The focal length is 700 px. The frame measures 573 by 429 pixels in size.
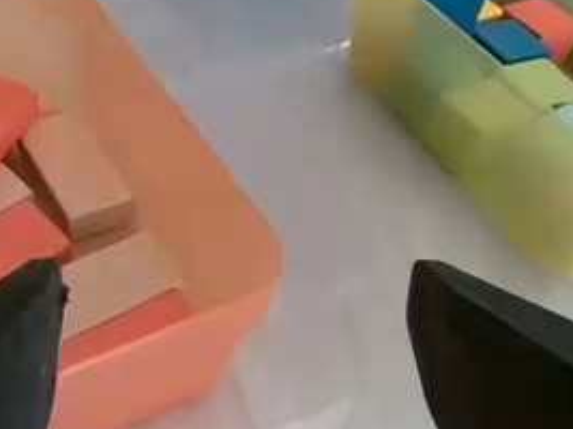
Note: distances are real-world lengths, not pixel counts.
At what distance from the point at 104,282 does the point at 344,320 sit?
0.094 metres

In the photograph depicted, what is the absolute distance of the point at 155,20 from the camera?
1.286 feet

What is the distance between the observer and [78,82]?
30.6 centimetres

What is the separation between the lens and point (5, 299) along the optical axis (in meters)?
0.085

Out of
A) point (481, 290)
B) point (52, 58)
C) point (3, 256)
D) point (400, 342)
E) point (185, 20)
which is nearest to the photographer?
point (481, 290)

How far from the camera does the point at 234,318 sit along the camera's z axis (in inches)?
7.95

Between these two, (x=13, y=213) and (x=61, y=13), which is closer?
(x=13, y=213)

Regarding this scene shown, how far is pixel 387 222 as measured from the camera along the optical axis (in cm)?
31.7

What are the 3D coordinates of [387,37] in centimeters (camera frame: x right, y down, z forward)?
(4.7, -8.6, 34.7)

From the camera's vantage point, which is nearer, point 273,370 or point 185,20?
point 273,370

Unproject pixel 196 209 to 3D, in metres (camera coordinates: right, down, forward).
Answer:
(-0.032, -0.002, 0.244)

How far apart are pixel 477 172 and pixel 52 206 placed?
0.608 feet

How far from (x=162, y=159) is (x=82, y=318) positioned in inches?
2.57

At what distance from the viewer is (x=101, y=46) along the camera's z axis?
10.97 inches

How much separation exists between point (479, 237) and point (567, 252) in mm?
35

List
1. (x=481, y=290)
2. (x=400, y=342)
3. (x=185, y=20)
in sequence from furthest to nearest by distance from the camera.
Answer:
(x=185, y=20) → (x=400, y=342) → (x=481, y=290)

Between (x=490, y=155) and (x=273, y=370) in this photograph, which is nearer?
(x=273, y=370)

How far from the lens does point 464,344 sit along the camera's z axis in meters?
0.095

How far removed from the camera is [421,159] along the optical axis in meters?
0.347

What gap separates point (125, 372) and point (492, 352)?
0.123 m

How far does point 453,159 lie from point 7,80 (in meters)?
0.204

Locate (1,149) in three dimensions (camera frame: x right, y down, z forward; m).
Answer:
(-0.117, -0.027, 0.271)

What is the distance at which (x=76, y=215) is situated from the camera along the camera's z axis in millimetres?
263
